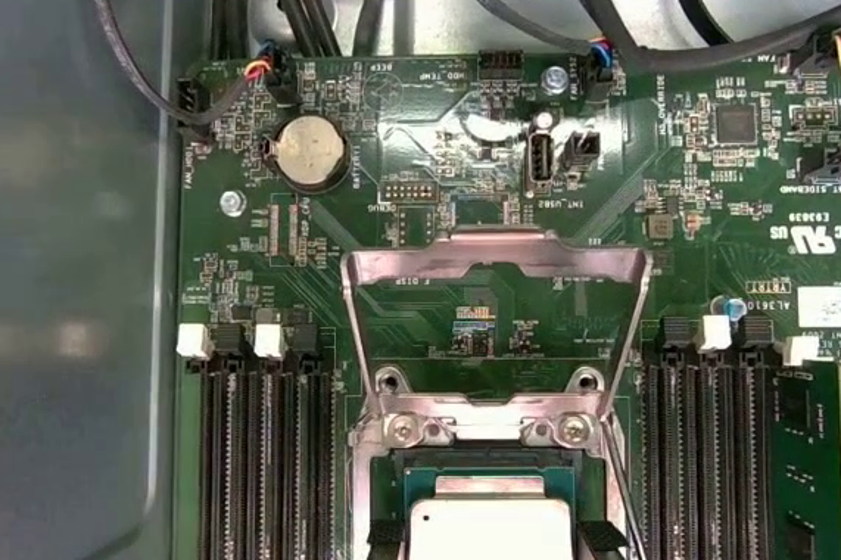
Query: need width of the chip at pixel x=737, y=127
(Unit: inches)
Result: I'd put it at 0.4 in.
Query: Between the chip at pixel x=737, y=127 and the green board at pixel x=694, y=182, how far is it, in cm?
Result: They're about 2.0 cm apart.
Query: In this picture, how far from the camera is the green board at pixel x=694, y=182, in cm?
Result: The camera is 16.7 cm from the green board at pixel x=694, y=182.
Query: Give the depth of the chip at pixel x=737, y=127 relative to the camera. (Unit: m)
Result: 0.167 m or so.
